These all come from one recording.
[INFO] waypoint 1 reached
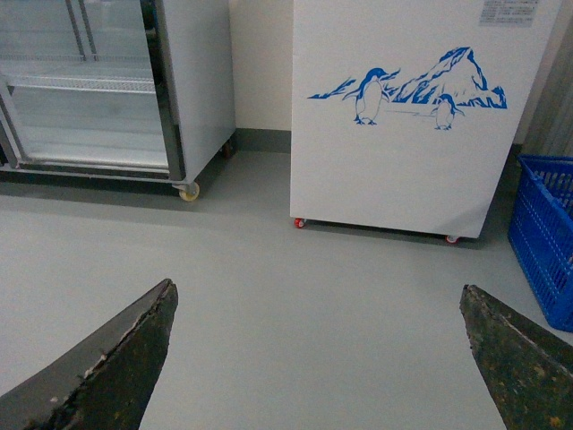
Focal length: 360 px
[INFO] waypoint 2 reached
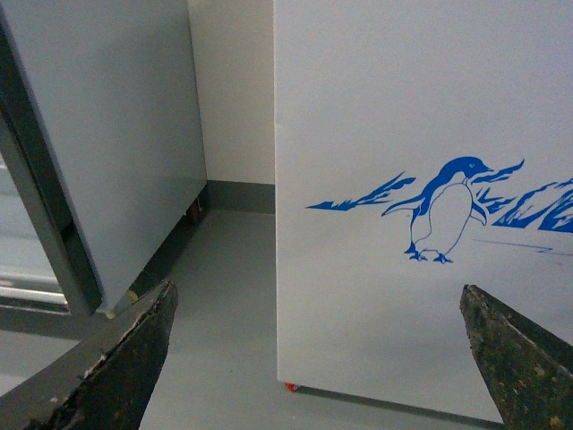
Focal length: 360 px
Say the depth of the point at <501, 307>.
8.6cm

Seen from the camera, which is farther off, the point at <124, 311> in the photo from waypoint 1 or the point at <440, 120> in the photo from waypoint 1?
The point at <440, 120> in the photo from waypoint 1

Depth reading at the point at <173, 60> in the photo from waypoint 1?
81.8cm

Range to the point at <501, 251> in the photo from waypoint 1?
95.3cm

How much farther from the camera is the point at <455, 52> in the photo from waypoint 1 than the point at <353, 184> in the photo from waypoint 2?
32.8cm

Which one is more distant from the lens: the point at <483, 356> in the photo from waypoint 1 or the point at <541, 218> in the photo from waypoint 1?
The point at <541, 218> in the photo from waypoint 1

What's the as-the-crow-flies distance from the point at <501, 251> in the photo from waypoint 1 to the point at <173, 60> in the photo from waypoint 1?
96.3cm

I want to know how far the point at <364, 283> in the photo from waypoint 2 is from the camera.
43.0cm

